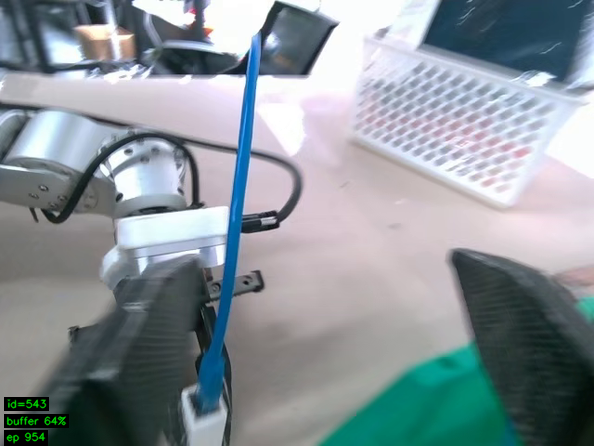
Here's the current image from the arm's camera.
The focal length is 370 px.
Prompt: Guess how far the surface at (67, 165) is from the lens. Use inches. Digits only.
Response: 8.7

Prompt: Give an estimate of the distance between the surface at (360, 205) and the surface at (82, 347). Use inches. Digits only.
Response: 14.4

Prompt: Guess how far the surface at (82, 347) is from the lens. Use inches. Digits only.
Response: 2.4

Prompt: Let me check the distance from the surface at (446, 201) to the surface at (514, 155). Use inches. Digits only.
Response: 3.4

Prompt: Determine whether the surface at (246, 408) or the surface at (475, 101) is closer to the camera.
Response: surface at (246, 408)

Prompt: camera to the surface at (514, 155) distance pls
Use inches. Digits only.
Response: 15.4

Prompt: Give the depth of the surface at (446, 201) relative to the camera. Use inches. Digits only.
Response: 17.3

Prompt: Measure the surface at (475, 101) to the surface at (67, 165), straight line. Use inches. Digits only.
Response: 15.5

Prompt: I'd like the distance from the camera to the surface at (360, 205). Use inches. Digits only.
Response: 16.0

